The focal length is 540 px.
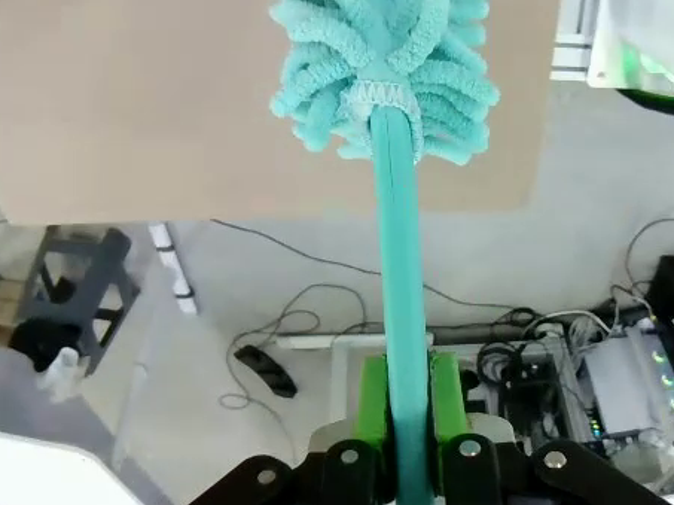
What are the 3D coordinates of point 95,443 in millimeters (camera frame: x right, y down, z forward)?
(-1449, 1139, 2881)

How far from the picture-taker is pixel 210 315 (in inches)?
78.96

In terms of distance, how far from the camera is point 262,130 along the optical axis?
0.48 m

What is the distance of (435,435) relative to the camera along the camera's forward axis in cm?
11.5

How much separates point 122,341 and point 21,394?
3.370 feet

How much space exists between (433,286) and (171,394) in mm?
1392

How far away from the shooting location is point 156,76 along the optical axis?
44.6cm

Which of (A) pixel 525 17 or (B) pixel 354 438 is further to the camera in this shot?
(A) pixel 525 17

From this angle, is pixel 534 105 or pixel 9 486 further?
pixel 9 486

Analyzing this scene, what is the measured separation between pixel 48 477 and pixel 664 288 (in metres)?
2.00

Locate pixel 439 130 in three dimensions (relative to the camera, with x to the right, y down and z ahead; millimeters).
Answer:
(27, -33, 140)

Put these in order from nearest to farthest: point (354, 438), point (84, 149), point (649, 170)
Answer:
point (354, 438) → point (84, 149) → point (649, 170)

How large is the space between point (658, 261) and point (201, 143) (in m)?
1.75

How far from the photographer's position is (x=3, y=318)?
6.196ft

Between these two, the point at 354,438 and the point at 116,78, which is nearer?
the point at 354,438

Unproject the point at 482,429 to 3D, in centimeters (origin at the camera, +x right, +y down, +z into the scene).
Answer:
(3.3, 4.1, 11.6)

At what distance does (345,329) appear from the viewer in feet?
6.64

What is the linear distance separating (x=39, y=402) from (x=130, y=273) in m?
1.40

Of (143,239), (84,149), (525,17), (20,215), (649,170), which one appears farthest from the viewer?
(143,239)

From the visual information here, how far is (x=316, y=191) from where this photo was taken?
0.53 meters

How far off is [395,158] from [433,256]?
63.57 inches

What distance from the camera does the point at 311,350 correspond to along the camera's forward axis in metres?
2.12

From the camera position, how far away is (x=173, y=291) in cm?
191.5
